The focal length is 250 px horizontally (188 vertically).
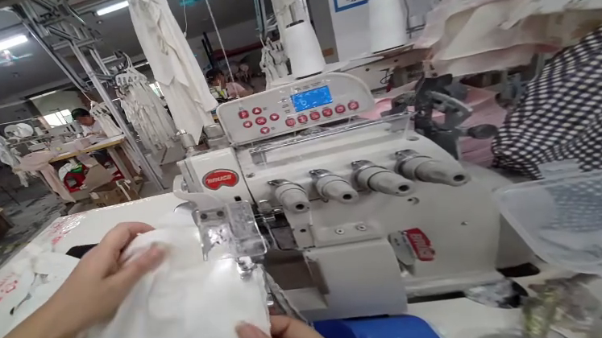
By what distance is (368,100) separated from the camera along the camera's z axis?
312mm

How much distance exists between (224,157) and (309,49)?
0.343 metres

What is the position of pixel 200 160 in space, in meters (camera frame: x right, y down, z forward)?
(-0.087, -0.009, 0.214)

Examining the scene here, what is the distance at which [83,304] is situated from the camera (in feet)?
0.496

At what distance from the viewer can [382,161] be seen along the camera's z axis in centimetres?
25.5

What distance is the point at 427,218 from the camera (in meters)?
0.288

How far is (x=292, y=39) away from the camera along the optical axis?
1.419 feet

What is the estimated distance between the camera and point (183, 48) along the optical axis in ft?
2.718

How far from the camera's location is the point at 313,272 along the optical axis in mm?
250

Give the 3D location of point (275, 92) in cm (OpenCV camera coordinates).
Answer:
(-2.8, -10.9, 28.1)

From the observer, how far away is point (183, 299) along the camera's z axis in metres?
0.203

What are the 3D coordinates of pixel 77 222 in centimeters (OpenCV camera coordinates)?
(-55.8, 19.8, 50.1)

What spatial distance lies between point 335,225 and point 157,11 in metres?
1.051

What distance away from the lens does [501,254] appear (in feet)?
1.115

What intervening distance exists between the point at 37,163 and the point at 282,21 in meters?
2.544

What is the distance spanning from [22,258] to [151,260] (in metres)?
0.469

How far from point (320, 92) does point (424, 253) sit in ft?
0.757

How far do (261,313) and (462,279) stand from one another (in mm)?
219
